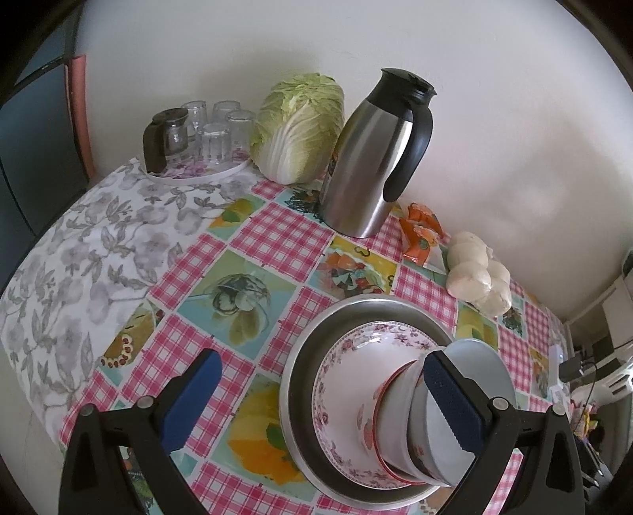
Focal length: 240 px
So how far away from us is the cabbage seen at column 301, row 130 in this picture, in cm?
31.7 centimetres

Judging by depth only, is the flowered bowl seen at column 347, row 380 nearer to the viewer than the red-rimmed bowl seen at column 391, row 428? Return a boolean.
False

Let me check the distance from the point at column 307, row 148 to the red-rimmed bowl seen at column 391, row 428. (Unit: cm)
38.0 centimetres

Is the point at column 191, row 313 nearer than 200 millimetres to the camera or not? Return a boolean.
False

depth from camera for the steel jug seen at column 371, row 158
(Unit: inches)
11.8 inches

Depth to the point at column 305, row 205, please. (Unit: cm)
42.1 centimetres

